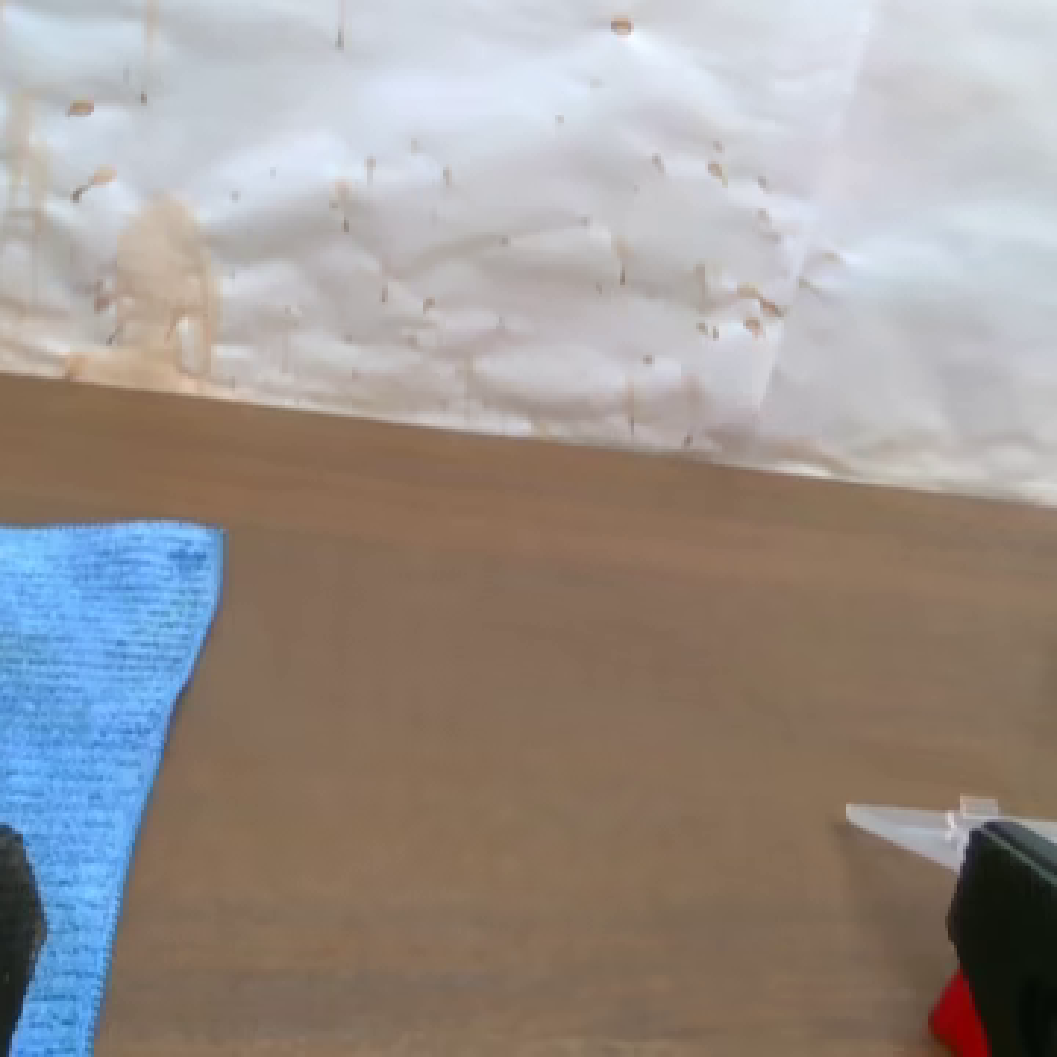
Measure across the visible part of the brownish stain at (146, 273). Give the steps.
Actual size ≈ 11.3 cm
Opposite edges: (138, 386), (152, 202)
Apparent size = √((152 − 138)² + (386 − 202)²) = 185 px
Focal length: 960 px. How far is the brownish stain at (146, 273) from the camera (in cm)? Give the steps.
Depth = focal length × actual size / apparent size = 960 × 11.3 / 185 = 58.6 cm
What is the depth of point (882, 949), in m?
0.313
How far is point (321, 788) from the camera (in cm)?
33.3
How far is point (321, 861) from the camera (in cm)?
30.6
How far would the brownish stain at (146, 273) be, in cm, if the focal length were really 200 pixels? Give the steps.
Depth = focal length × actual size / apparent size = 200 × 11.3 / 185 = 12.2 cm
